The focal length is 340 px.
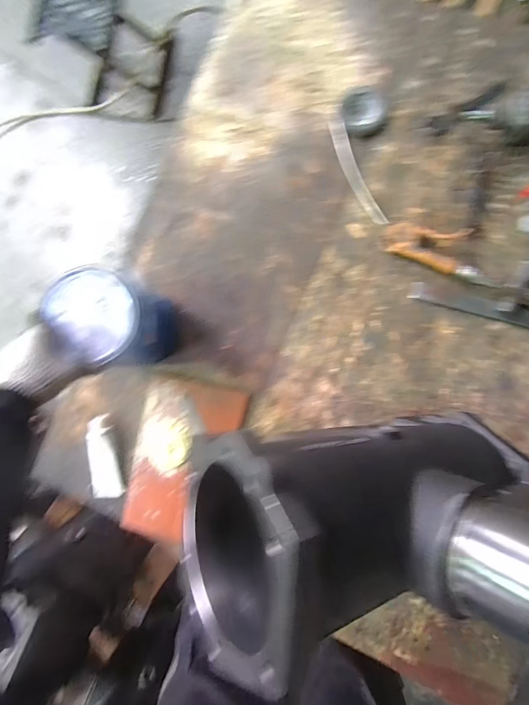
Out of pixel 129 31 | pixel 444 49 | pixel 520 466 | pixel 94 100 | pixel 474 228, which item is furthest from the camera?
pixel 94 100

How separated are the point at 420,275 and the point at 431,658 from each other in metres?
0.65

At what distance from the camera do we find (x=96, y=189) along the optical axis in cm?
118.7

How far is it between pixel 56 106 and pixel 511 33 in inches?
57.56

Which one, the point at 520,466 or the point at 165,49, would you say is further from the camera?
the point at 165,49

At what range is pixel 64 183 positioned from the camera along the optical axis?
118.7 centimetres

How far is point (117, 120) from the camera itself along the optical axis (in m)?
1.21

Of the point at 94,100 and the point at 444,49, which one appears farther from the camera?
the point at 94,100

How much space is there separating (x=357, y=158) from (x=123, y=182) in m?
0.90

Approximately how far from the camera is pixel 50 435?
70.7 centimetres

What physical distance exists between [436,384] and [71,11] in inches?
53.42

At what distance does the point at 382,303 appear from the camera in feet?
1.98

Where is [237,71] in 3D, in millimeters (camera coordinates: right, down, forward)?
(-51, -533, 650)

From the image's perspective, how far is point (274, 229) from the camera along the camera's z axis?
2.074 ft

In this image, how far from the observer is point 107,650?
106.5 cm

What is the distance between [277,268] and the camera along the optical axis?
625 mm

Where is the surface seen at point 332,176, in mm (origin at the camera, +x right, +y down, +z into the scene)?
(123, -318, 618)

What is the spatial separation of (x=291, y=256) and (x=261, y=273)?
6.3 cm

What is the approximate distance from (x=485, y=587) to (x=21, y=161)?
1639 mm

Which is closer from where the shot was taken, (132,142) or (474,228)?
(474,228)

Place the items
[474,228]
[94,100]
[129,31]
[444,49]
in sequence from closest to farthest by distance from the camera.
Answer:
[474,228] → [444,49] → [129,31] → [94,100]

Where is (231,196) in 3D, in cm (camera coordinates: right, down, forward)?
(-6.2, -29.0, 63.9)

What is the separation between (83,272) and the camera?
1.669ft
